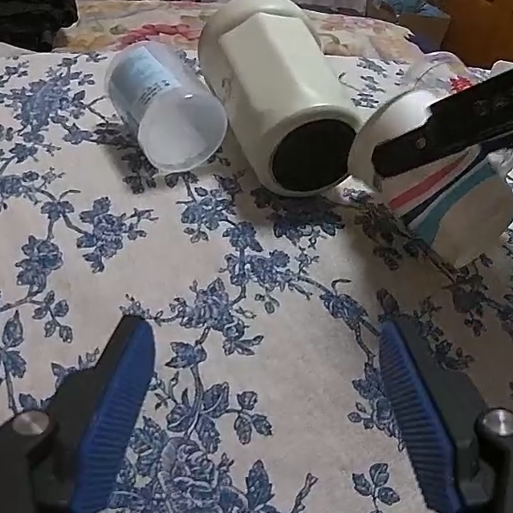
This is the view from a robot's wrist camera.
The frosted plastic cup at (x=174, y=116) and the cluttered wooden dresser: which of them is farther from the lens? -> the cluttered wooden dresser
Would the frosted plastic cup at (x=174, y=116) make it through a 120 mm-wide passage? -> yes
